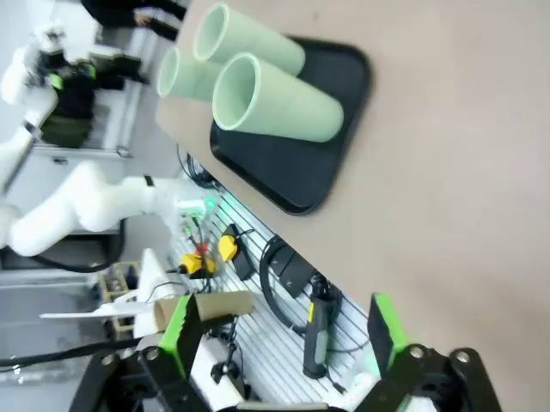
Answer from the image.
From the look of it, the cups at pixel 275,98 are 0.314 metres from the camera.
Comparing the point at 219,142 with the point at 284,91, the nearer to the camera is the point at 284,91.
The z-distance from the camera to the point at 448,150 is 0.306 metres.
Of the point at 366,41 and the point at 77,108, the camera is farther from the point at 77,108.
Of the point at 382,279 and the point at 339,336, the one in front from the camera's view is the point at 382,279.
